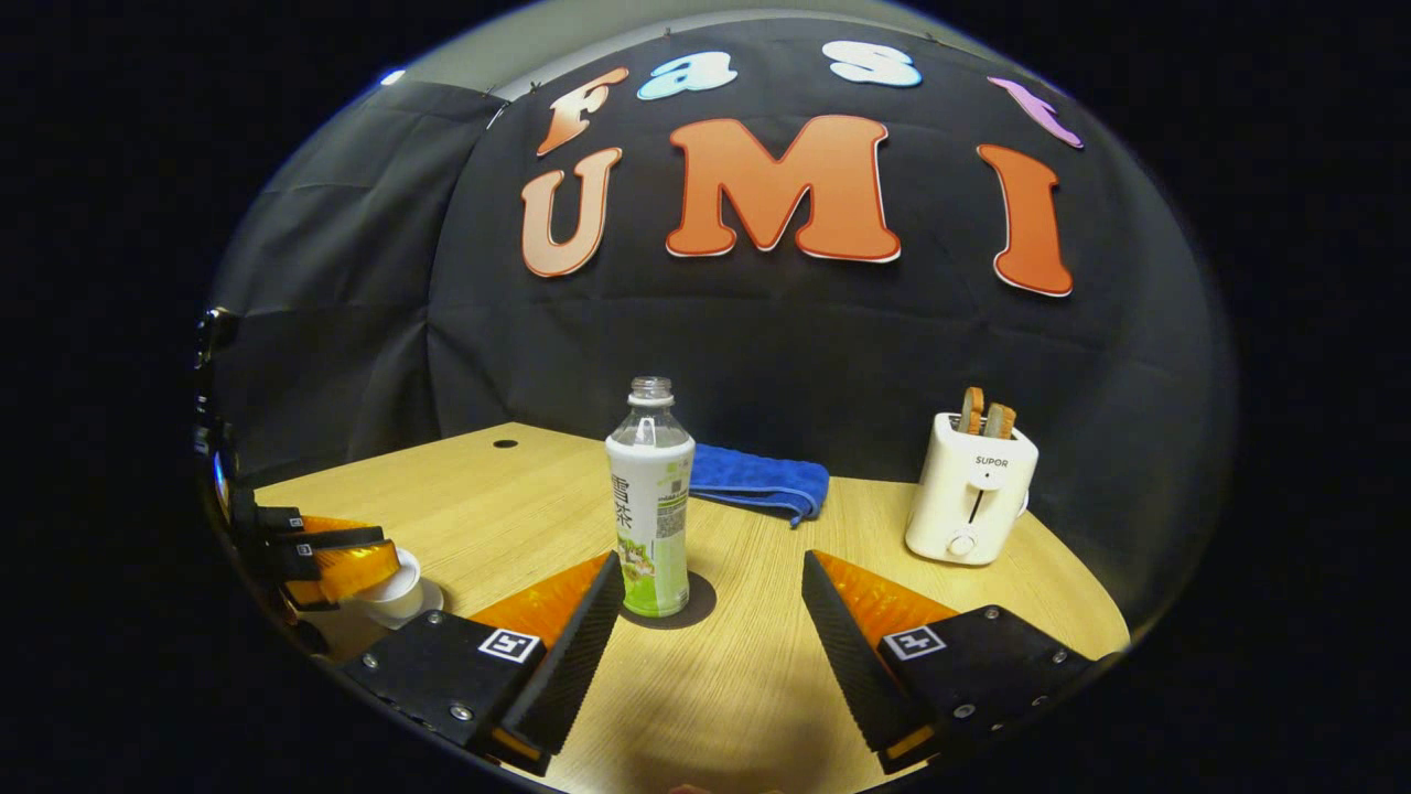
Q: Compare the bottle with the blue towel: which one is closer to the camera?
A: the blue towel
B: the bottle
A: B
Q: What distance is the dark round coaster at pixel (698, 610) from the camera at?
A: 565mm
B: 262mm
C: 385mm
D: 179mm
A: B
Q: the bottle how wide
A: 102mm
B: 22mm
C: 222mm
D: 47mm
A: D
